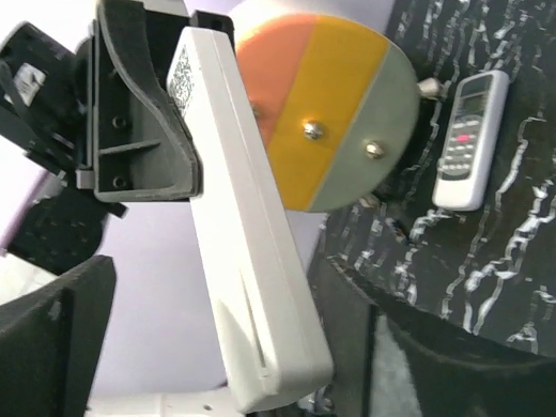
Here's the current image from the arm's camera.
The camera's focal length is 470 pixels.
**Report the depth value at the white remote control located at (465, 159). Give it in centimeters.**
43.6 cm

